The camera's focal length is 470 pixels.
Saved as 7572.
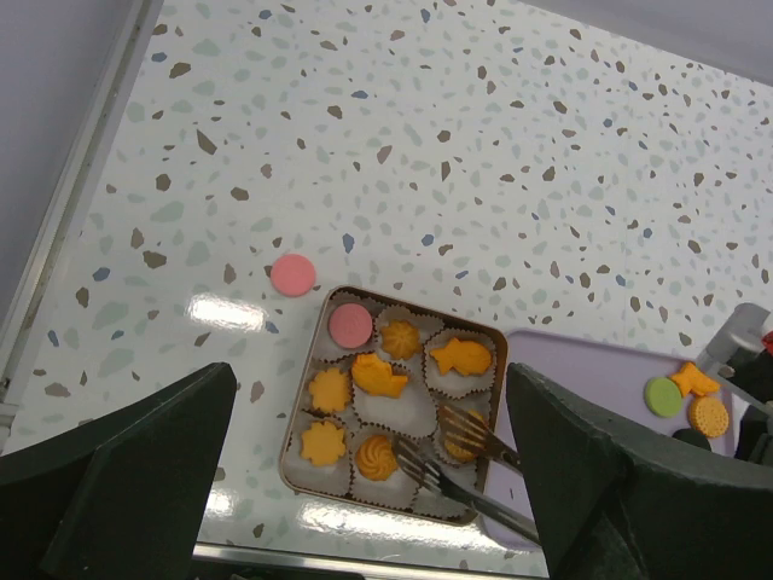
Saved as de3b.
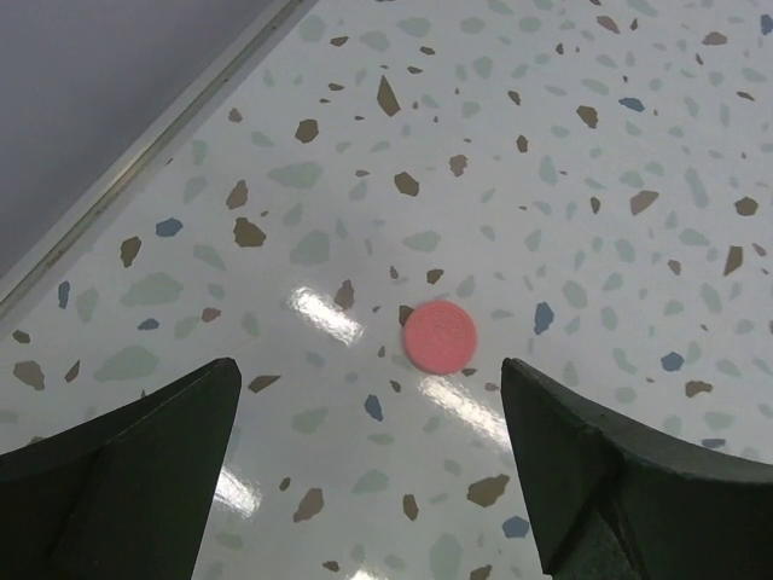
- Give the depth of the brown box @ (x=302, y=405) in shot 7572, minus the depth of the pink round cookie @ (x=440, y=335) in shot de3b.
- 6.4 inches
